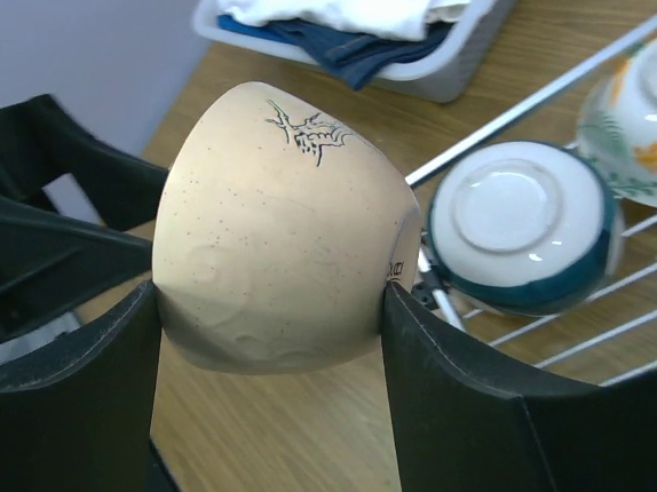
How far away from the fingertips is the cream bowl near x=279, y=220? 3.1 cm.
